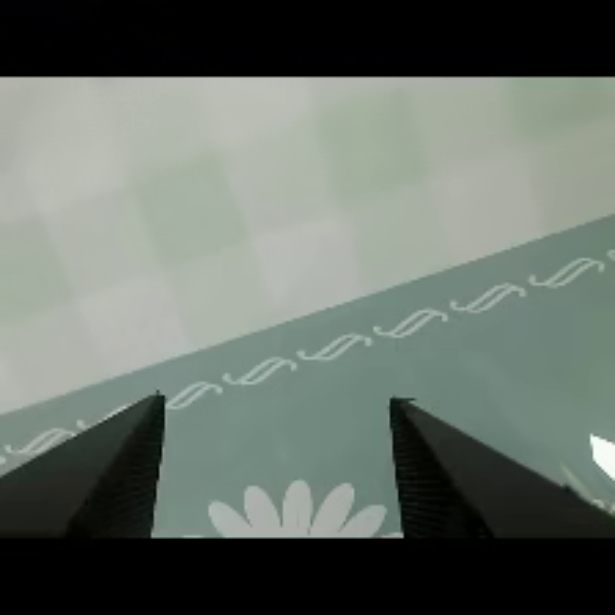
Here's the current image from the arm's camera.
What depth would a depth sensor at the camera report for the spot at pixel [168, 188] in inches? Just the number.
10.8
How far apart, point to point, are the spot at pixel [517, 492] and the spot at pixel [484, 286] in inches? Just the number.
8.4
Tell me how far into the scene the spot at pixel [163, 391] sits, measured from the camera. Report lengths in inches. Just the number.
11.7
